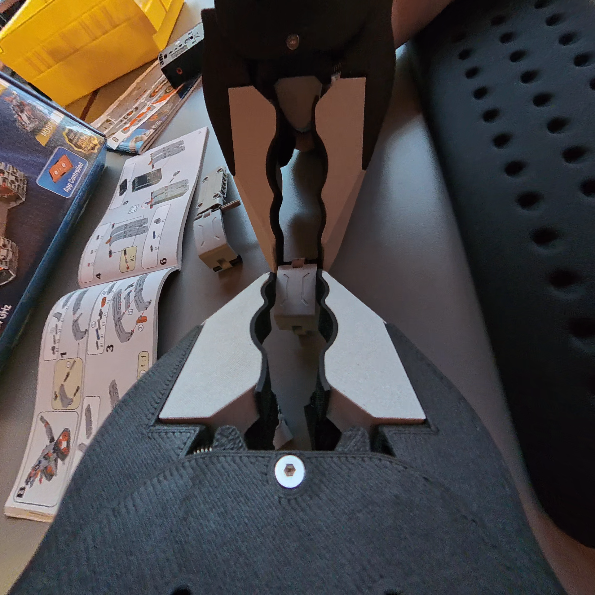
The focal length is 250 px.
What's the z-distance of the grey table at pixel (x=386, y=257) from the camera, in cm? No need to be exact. 16
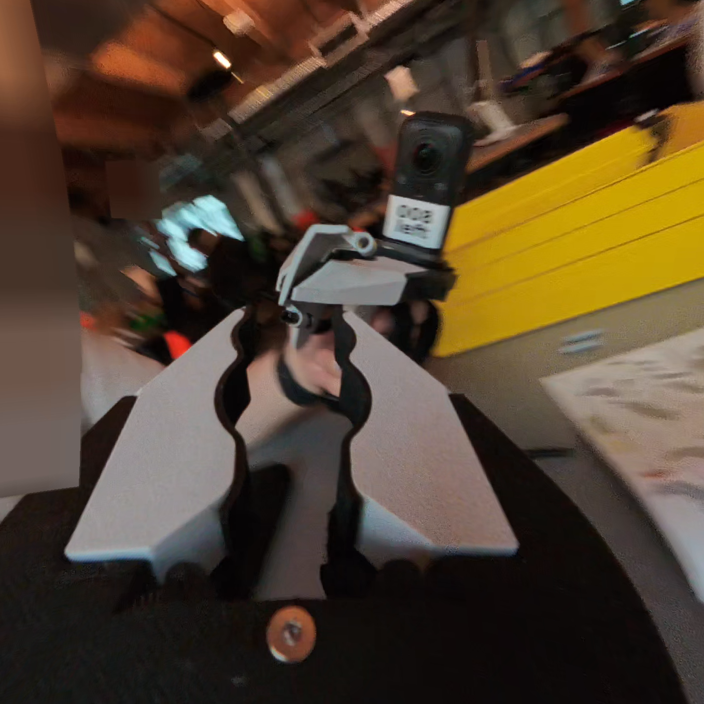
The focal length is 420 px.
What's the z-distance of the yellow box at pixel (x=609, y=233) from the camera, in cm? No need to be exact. 35
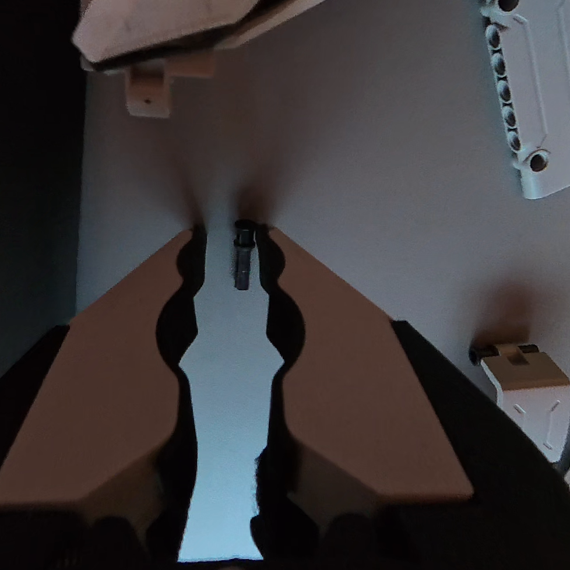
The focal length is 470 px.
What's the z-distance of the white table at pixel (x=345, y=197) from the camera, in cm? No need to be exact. 16
